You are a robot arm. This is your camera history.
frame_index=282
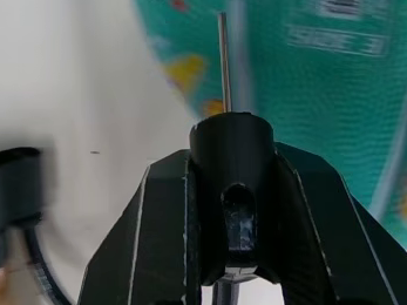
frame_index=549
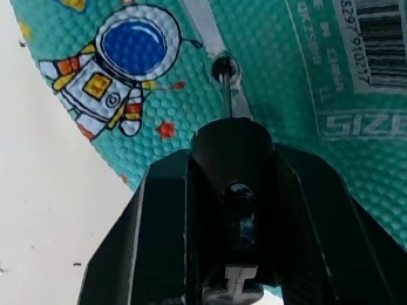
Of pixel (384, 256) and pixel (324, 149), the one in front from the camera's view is pixel (384, 256).
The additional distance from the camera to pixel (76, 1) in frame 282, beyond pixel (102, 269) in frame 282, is 11 cm.
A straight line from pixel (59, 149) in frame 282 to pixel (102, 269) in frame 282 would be 13 cm long.
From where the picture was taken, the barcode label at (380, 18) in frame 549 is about 8 cm away.
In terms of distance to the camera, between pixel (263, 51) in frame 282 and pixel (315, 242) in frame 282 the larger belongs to pixel (263, 51) in frame 282.
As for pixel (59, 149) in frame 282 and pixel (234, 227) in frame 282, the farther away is pixel (59, 149) in frame 282.
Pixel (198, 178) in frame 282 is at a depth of 9 cm.
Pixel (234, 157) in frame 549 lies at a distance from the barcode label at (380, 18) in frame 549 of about 4 cm.
